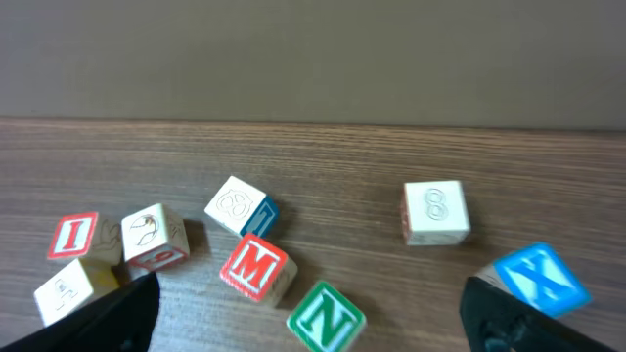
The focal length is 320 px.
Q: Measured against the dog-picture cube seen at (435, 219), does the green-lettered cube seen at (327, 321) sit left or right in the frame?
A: left
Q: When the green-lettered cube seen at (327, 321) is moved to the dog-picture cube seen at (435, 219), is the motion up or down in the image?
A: up
